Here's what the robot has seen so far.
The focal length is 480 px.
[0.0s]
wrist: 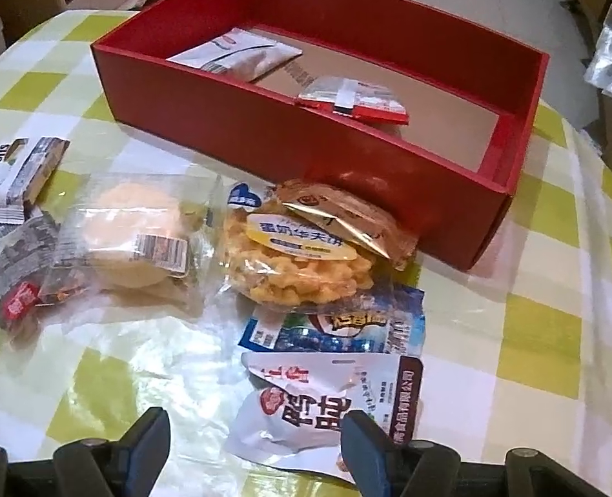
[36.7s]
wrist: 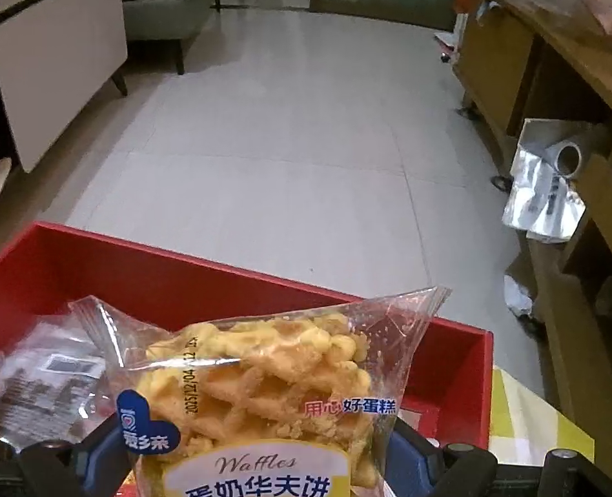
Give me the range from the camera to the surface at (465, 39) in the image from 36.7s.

45.4 inches

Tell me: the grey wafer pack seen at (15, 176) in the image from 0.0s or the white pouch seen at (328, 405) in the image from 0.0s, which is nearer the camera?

The white pouch

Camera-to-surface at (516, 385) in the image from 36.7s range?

11.8 inches

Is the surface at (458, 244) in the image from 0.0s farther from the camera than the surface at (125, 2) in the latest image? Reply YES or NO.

NO

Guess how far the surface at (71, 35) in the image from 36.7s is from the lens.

31.8 inches

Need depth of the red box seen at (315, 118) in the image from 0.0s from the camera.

9.7 inches

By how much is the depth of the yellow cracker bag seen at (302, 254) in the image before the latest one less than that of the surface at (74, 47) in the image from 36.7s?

23.9 inches

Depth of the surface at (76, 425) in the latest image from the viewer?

7.8 inches

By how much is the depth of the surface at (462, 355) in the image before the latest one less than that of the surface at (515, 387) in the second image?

2.0 inches

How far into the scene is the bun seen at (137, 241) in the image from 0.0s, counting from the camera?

9.1 inches

